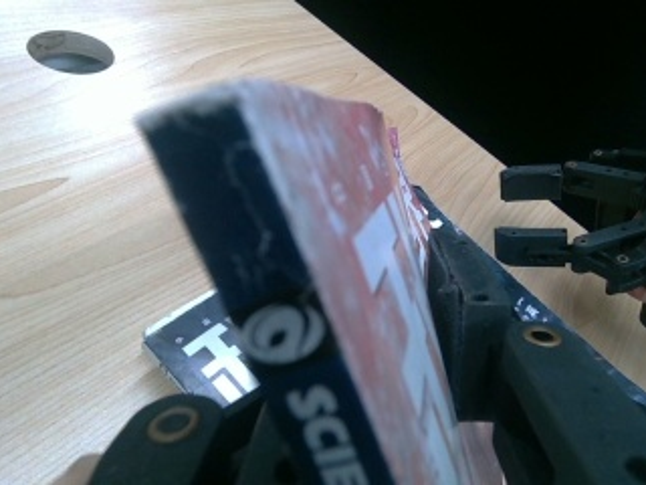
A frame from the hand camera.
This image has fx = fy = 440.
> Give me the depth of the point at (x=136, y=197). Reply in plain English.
In camera coordinates, the point at (x=136, y=197) has a depth of 0.254 m.
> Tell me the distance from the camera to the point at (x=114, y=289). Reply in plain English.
The distance between the camera and the point at (x=114, y=289) comes out to 0.217 m.
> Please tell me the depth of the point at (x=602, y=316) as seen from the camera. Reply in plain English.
The point at (x=602, y=316) has a depth from the camera of 0.315 m.
